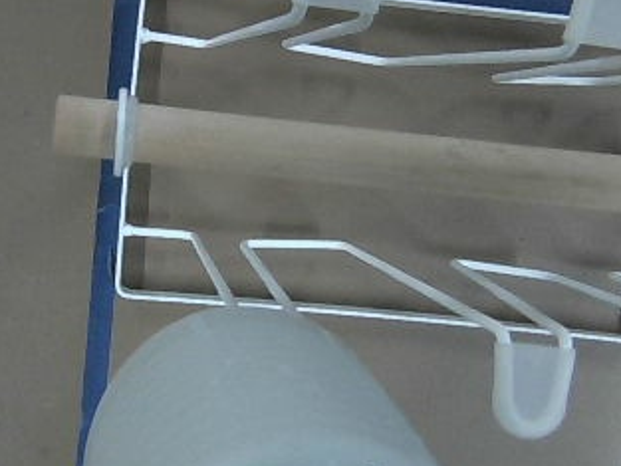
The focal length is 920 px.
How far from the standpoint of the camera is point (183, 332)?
0.19 metres

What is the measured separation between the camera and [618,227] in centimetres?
40.7

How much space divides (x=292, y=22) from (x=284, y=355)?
0.09 metres

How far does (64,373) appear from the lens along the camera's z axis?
1.237 feet

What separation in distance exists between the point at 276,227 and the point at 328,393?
230mm

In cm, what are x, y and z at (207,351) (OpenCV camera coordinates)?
(-2.0, 2.3, 17.9)

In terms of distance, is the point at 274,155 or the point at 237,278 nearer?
the point at 274,155

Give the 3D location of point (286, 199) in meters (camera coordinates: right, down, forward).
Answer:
(-0.010, -0.014, 0.384)

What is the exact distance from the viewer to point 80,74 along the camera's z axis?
0.37 meters

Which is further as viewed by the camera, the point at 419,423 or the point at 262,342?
the point at 419,423

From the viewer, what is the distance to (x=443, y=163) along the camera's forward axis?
0.21 m

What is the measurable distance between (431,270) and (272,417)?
25.9cm

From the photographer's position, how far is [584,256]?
1.334 feet

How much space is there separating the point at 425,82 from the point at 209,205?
0.10 metres

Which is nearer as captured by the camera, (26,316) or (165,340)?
(165,340)

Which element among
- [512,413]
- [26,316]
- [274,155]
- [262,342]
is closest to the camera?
[262,342]

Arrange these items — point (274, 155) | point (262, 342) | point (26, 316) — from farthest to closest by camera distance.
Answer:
point (26, 316) → point (274, 155) → point (262, 342)

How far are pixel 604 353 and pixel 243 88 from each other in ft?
0.63

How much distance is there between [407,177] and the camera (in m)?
0.21

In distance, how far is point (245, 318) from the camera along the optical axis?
0.640ft

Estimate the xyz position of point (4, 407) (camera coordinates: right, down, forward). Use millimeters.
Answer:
(-127, 73, 374)

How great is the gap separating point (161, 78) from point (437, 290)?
0.15 m

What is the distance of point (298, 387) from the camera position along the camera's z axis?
6.17 inches
